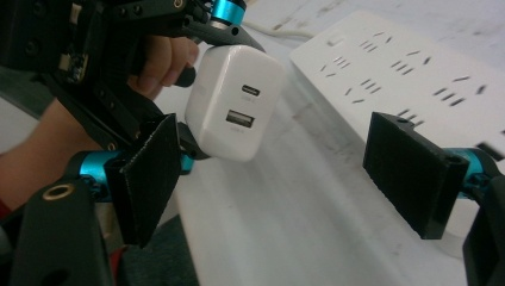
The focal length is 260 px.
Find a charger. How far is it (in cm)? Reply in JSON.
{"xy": [238, 81], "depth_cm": 10.5}
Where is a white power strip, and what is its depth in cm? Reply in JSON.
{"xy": [378, 68], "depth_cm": 19.9}
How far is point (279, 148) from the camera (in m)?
0.237
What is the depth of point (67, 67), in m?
0.149
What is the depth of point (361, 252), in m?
0.155
